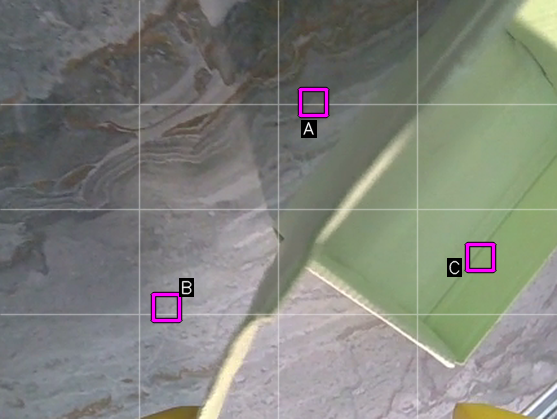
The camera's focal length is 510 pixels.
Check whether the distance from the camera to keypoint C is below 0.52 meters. Yes
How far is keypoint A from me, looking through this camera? 0.230 meters
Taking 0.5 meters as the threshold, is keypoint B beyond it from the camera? No
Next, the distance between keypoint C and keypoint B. 0.159 meters
